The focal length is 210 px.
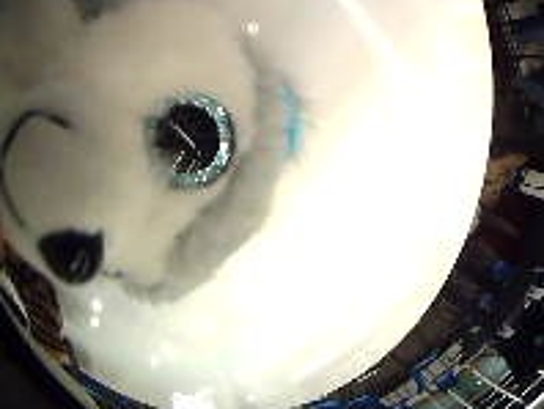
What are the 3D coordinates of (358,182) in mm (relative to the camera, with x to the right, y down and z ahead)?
(43, -9, 100)

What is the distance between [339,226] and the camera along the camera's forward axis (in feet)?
0.365

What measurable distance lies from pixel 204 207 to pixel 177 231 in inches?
0.78

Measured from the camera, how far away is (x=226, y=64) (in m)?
0.067

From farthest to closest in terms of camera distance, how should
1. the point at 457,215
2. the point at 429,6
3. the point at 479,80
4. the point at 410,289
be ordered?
the point at 410,289 → the point at 457,215 → the point at 479,80 → the point at 429,6

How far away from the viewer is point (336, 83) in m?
0.074

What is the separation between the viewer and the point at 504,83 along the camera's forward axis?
77.0 centimetres

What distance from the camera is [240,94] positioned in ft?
0.242

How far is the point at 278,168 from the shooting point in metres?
0.090

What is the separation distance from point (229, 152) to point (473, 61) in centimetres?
16.7

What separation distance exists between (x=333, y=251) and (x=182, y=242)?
0.256 feet

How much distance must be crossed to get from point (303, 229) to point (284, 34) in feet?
0.297

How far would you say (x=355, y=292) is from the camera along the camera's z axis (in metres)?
0.144

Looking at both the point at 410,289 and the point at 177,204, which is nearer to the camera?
the point at 177,204

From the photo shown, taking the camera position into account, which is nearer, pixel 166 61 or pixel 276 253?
pixel 166 61

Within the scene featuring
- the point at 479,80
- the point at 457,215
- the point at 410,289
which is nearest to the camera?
the point at 479,80

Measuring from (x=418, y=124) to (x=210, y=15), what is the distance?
0.117 meters

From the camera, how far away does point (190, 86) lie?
70 millimetres

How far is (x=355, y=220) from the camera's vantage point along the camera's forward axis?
0.366 feet

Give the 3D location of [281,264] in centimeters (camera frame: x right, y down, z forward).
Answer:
(0.4, 3.3, 11.8)

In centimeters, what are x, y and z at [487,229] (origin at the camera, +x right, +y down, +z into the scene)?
(134.2, 32.4, 94.0)

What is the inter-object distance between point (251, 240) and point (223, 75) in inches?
2.94

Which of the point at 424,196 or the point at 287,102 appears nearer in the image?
the point at 287,102
